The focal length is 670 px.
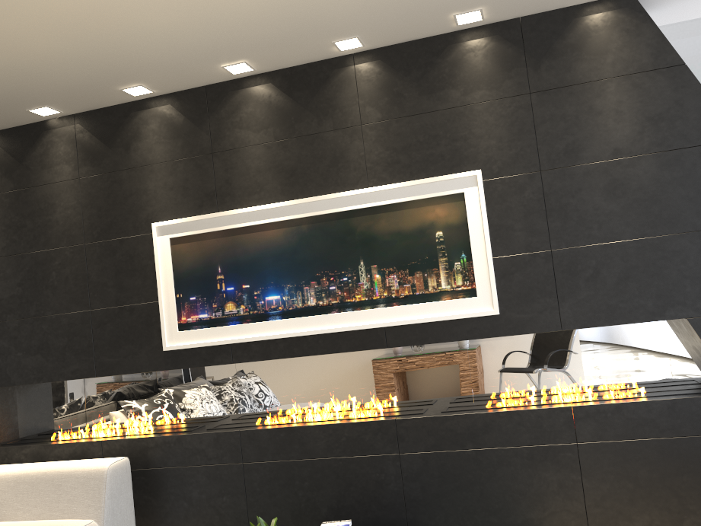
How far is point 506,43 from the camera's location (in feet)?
12.3

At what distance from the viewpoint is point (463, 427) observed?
12.2 ft

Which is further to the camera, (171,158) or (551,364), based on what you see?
(171,158)

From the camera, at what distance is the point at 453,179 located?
12.4 ft

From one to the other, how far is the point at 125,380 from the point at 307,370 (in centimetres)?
135

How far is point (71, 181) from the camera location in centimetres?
449

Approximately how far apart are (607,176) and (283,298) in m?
1.94

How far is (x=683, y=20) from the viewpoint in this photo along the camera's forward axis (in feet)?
13.2

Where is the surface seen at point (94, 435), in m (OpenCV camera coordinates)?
(-1.70, 1.15, 4.51)

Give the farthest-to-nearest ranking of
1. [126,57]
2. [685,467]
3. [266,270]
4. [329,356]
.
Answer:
[329,356] > [266,270] > [126,57] > [685,467]

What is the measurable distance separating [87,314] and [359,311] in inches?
72.0

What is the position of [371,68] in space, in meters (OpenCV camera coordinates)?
(0.12, -1.14, 3.95)

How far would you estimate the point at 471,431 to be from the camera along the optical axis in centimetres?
369

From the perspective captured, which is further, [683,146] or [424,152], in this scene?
[424,152]

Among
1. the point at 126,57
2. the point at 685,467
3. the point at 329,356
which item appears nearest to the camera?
the point at 685,467

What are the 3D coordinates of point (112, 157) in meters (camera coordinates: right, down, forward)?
(-1.54, -0.68, 4.41)

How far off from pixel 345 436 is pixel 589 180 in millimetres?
1969

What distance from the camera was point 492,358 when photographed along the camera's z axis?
404cm

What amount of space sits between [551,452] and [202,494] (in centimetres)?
209

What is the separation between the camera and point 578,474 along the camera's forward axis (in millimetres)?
3529

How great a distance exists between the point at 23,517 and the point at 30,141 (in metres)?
2.40

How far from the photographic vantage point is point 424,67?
3862mm

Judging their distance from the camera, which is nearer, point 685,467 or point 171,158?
point 685,467
